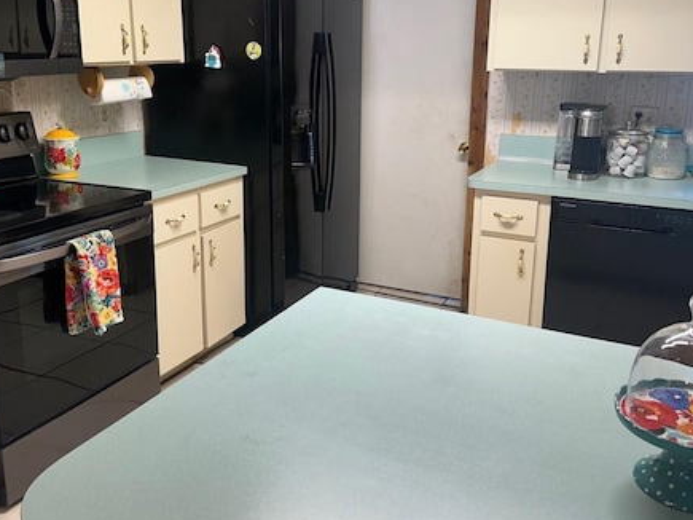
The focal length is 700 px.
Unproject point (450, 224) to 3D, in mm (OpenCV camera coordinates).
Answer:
(583, -204, 3930)

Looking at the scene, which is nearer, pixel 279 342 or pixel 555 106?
pixel 279 342

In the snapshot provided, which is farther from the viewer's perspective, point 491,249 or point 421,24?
point 421,24

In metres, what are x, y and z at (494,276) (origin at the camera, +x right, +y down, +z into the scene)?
(0.66, 0.07, 3.14)

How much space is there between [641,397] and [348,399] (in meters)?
0.45

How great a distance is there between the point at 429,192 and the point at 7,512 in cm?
257

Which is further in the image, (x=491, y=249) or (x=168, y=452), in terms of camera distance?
(x=491, y=249)

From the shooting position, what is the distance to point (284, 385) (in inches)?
47.7

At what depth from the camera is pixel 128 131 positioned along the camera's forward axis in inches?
133

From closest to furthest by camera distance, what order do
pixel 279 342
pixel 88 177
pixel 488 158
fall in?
pixel 279 342, pixel 88 177, pixel 488 158

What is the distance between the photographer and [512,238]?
10.0ft

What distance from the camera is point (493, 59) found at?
124 inches

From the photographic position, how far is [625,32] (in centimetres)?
291

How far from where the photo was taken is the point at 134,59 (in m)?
2.97

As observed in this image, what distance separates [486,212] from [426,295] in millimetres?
1142

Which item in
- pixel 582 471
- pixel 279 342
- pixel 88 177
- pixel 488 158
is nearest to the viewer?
pixel 582 471

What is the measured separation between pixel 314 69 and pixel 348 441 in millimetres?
2646

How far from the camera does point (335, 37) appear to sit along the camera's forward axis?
11.6 feet

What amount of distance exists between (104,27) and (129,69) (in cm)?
47

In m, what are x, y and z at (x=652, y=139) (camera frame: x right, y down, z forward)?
(1.37, -0.54, 3.12)

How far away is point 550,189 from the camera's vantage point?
2.92 meters

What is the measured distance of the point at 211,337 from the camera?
10.8 feet

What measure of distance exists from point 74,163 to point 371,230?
1.82 m
